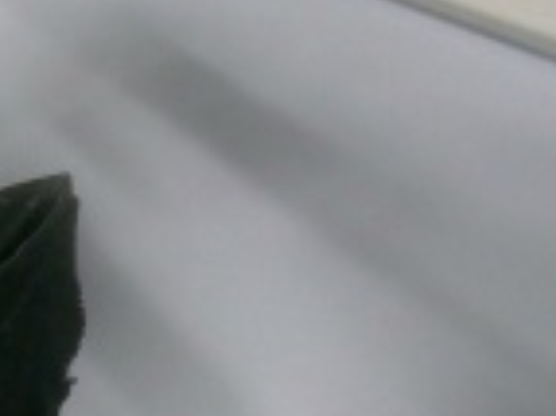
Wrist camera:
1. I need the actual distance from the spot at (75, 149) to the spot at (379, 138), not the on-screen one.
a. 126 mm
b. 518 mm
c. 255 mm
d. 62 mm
a
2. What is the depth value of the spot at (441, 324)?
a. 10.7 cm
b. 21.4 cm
b
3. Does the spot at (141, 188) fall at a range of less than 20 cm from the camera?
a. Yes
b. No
b
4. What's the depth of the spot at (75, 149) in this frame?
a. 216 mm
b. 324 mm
b
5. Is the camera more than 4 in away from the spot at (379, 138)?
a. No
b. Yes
b
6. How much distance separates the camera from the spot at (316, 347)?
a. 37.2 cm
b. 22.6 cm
b
